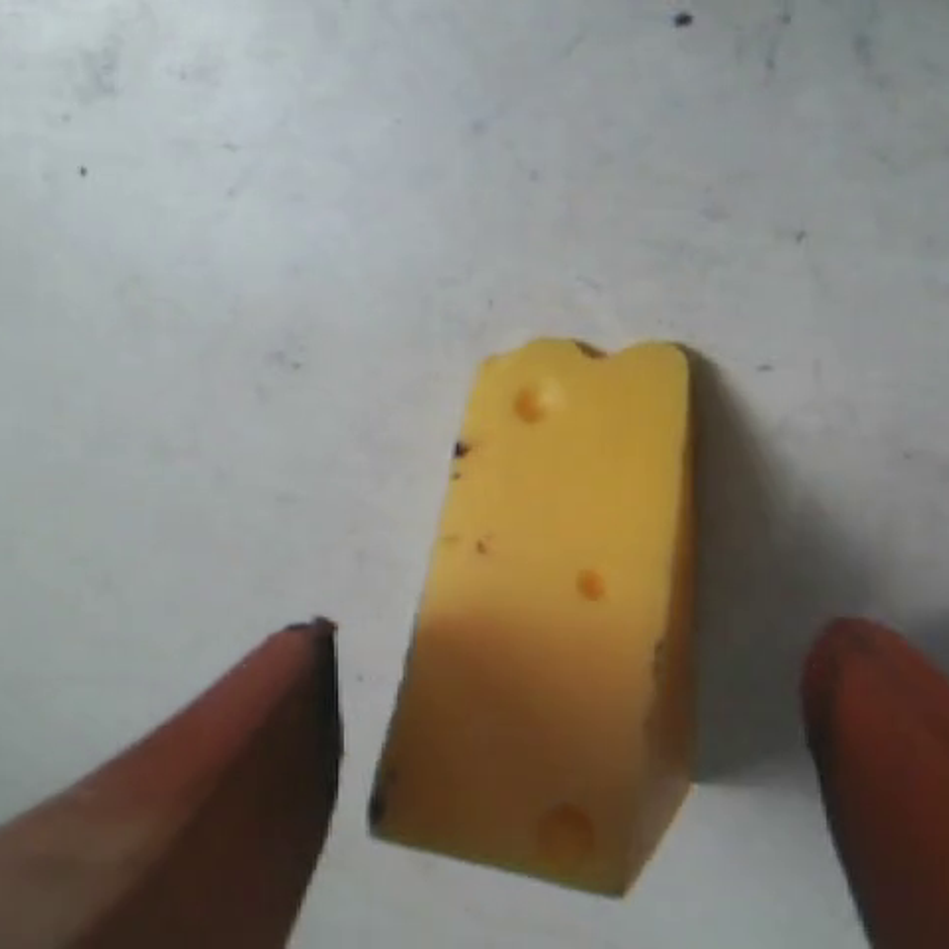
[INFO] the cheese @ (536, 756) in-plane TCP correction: Left: 0.5 centimetres and down: 0.2 centimetres.
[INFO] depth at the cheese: 11.2 centimetres.
